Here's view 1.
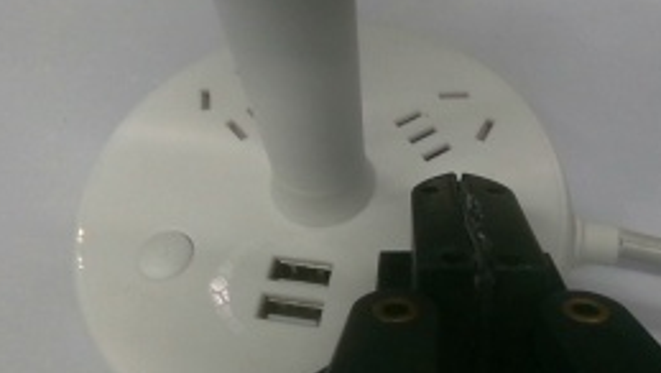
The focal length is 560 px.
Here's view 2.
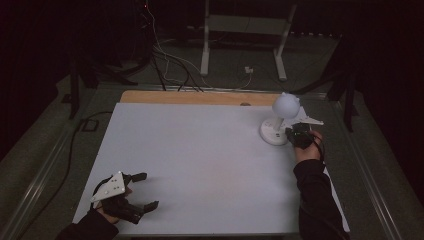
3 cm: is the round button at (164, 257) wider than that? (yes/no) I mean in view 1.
no

